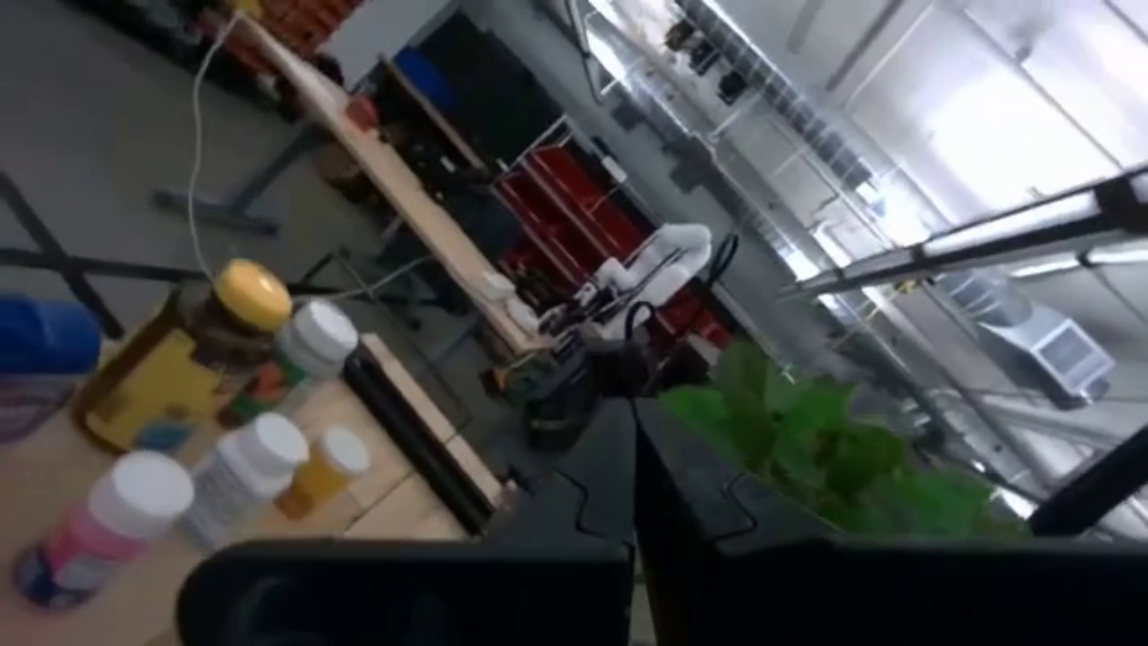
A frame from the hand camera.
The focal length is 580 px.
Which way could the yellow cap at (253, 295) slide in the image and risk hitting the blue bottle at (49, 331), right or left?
Left.
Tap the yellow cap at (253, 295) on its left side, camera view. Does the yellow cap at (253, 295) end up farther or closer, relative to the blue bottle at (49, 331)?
Farther.
